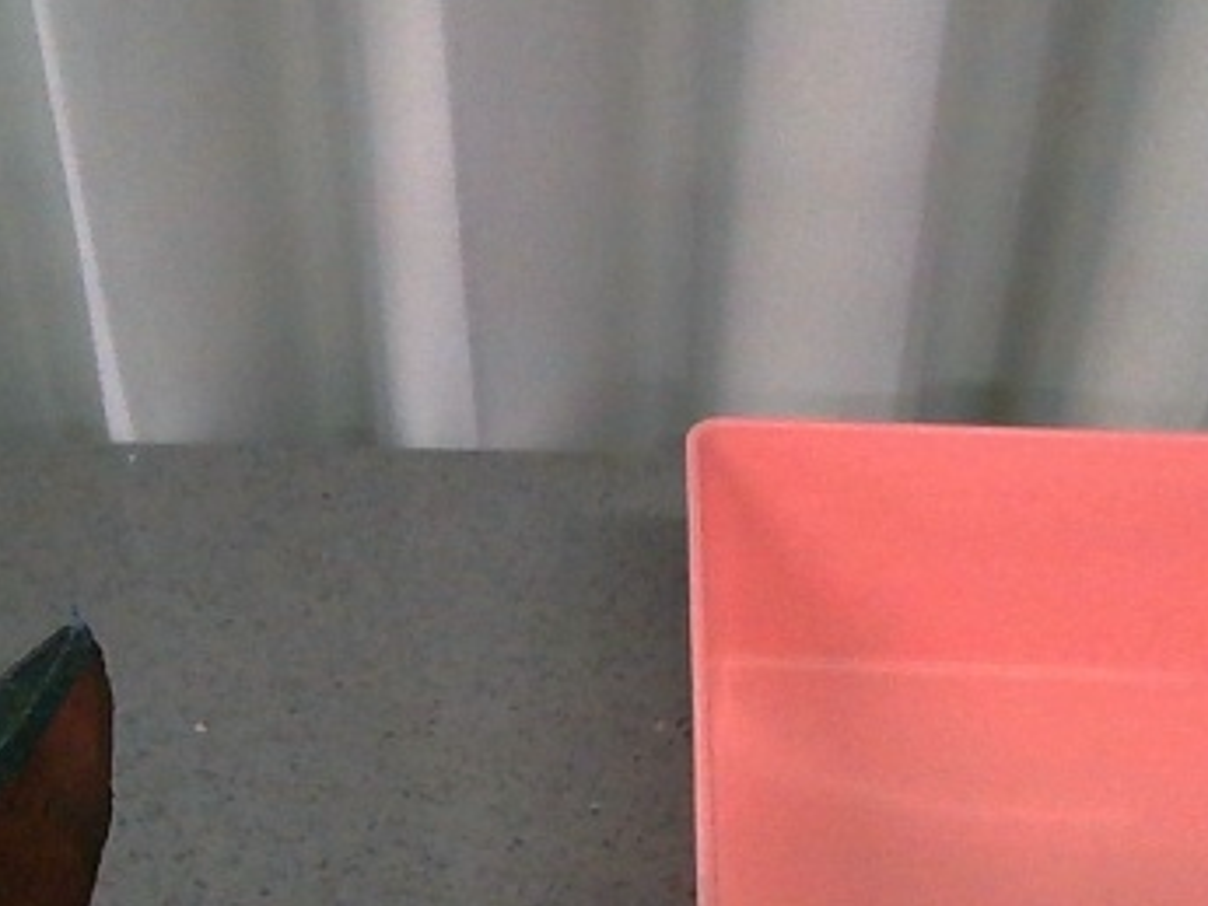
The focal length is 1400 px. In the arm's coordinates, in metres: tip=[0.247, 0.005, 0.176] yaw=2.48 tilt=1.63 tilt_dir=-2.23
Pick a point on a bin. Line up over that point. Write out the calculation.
Bin: pixel (1076, 813)
Going straight down, the gripper lands: below the picture
Offset right in the picture ≈ 0.161 m
Offset up in the picture ≈ 0.260 m
Picture right, in the arm's axes = (cos(yaw), sin(yaw)) = (cos(2.48), sin(2.48)) = (-0.789, 0.614)
Picture up, in the arm's axes = (-sin(yaw), cos(yaw)) = (-0.614, -0.789)
Move = offset right * picture right + offset up * picture up = 0.161 * (-0.789, 0.614) + 0.260 * (-0.614, -0.789) = (-0.287, -0.106) m
Goal = tip + move = (0.247, 0.005) + (-0.287, -0.106) = (-0.040, -0.101) m
Length of the move = sqrt((-0.287)^2 + (-0.106)^2) = 0.306 m
Lined up before the move (within 0.02 m)? 0.306 >= 0.02, so no
